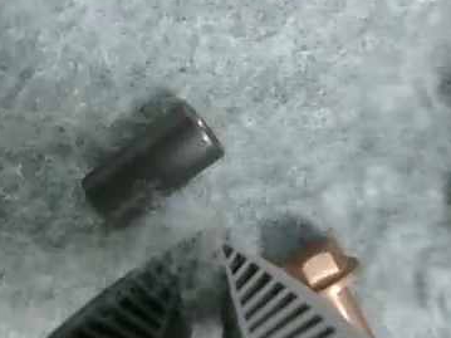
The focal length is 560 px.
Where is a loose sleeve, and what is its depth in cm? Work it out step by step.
Location: (153, 163)
Edges: (94, 206), (205, 123)
Size in the image = √((205 - 94)² + (206 - 123)²) = 139 px
Actual size ≈ 3.5 cm
Depth = focal length × actual size / size in the image = 560 × 3.5 / 139 = 14.1 cm
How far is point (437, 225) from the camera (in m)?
0.147
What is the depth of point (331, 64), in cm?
14.9
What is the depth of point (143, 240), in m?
0.154
